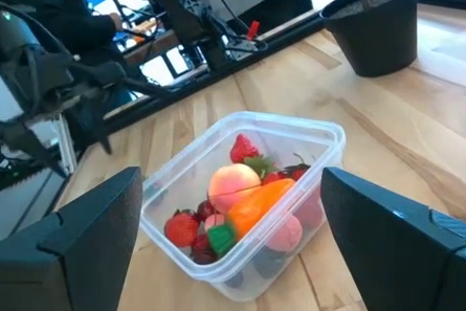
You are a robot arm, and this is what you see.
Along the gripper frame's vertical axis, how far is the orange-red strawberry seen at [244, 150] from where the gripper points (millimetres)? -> down by 102
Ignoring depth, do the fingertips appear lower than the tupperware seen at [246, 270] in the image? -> no
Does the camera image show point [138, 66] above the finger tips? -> yes
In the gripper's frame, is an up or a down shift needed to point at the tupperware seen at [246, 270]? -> down
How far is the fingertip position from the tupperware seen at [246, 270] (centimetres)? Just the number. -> 16.6
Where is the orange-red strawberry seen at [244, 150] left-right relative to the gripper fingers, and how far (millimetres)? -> right by 27
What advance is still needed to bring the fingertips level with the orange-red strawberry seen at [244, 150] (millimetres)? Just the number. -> 246
